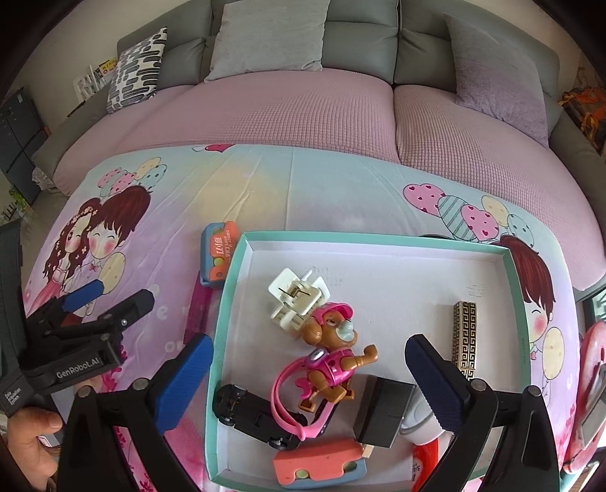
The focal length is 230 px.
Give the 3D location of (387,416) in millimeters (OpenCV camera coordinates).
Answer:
(54, 101, 127)

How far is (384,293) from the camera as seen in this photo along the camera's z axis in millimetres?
206

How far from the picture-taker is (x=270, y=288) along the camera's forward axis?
0.167 m

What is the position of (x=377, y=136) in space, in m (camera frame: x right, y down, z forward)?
(0.130, -0.240, 0.365)

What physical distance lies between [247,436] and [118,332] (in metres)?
0.133

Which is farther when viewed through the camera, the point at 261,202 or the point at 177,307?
the point at 261,202

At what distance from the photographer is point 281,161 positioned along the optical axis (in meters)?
0.302

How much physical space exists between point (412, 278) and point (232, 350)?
0.595ft

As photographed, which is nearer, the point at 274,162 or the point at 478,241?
the point at 478,241

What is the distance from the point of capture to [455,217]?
0.243 metres

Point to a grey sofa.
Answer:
(363,41)

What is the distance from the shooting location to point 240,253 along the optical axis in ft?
0.692

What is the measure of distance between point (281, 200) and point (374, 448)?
10.80 inches

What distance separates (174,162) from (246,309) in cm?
30.6

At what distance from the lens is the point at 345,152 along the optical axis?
1.154 ft

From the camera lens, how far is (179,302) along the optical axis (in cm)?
21.8

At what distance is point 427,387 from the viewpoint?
0.081 meters

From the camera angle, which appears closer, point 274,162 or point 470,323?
point 470,323
